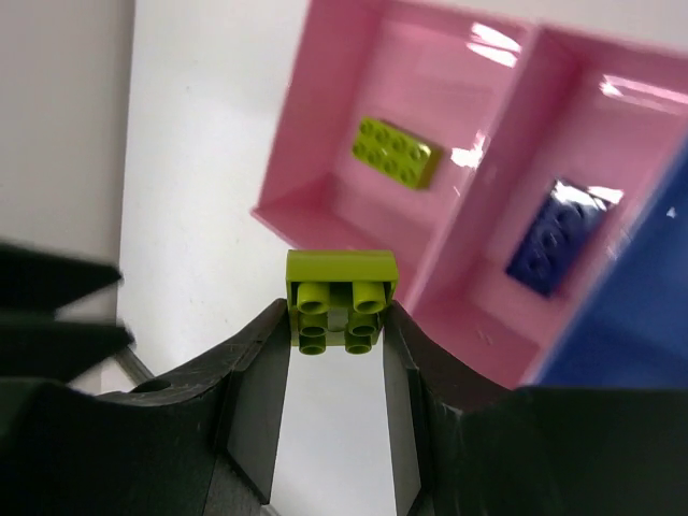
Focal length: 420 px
If this image were displayed mirrored, would the part of the narrower pink bin seen at (529, 106) show up on the left or right half?
Answer: left
Starting at the dark blue lego seen at (570, 215) in the picture, which direction, left or right, leads horizontally to the yellow-green plastic brick seen at (406, 158)?
Answer: left
With x set to the yellow-green plastic brick seen at (406, 158)'s center column, would img[:, x:] contain the dark blue lego seen at (570, 215)'s center?
Answer: yes
